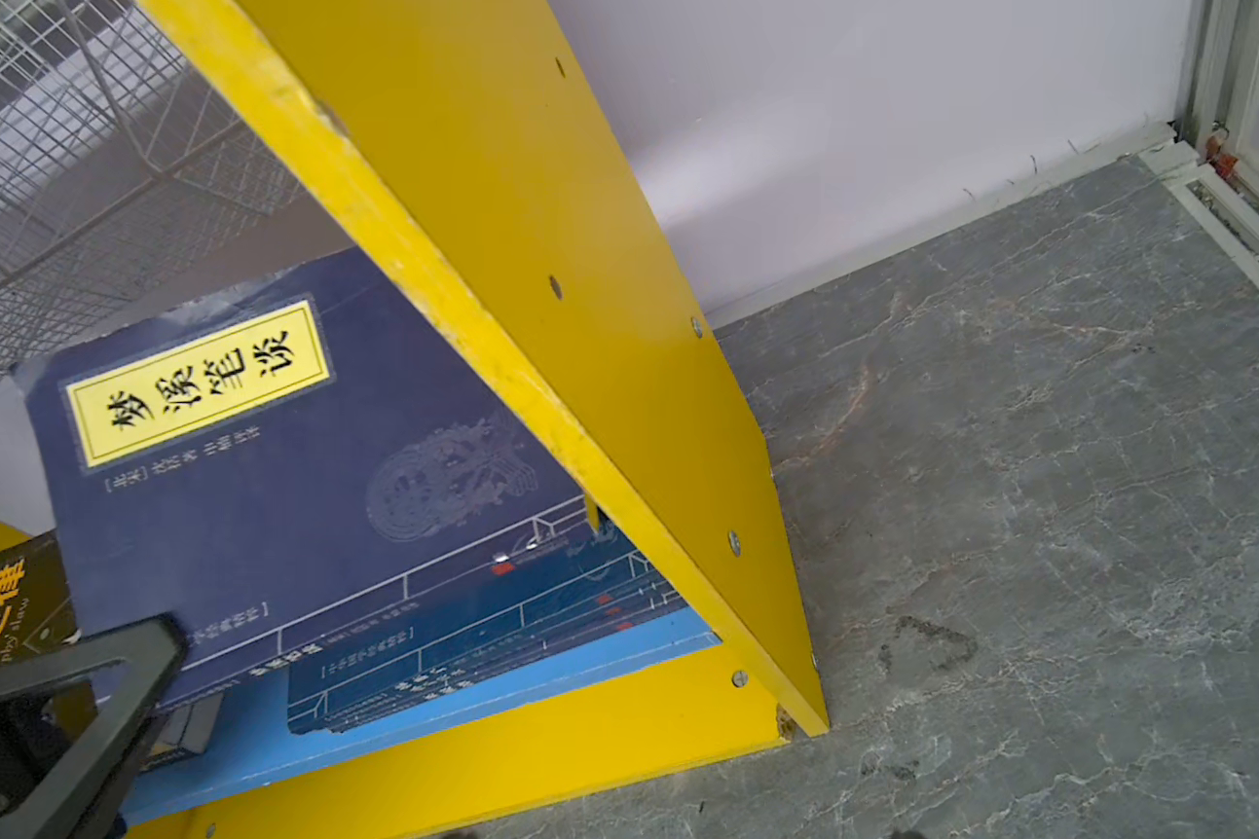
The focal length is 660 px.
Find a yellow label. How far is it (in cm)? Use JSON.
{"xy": [192, 385], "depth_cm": 24.1}
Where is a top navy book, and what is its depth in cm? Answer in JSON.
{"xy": [289, 462], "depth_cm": 23.4}
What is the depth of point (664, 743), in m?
0.377
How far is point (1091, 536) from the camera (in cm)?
34.8
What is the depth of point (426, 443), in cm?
23.3
